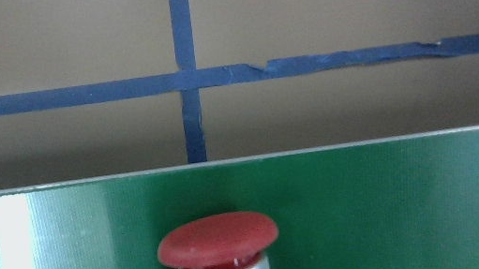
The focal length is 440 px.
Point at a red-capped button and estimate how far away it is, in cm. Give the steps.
Pixel: (229, 237)
Edges: (157, 252), (278, 229)
Size in the image = sqrt((278 - 157)^2 + (252 - 229)^2) = 123 px
Actual size: about 4.2 cm
Depth = focal length * actual size / size in the image = 440 * 4.2 / 123 = 15.0 cm
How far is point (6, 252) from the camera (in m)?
0.163
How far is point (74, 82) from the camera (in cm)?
22.5
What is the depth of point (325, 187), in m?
0.161
